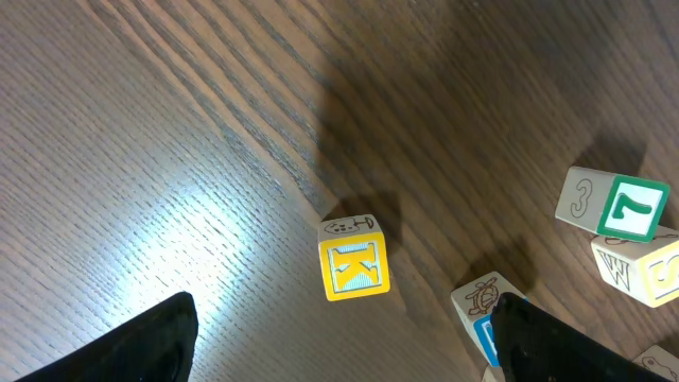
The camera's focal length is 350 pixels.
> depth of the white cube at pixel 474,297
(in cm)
approx. 18.3 centimetres
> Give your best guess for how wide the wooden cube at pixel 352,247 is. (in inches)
approx. 1.1 inches
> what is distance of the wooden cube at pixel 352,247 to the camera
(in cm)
approx. 15.4 centimetres
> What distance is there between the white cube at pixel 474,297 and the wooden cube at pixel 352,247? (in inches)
approx. 3.1 inches
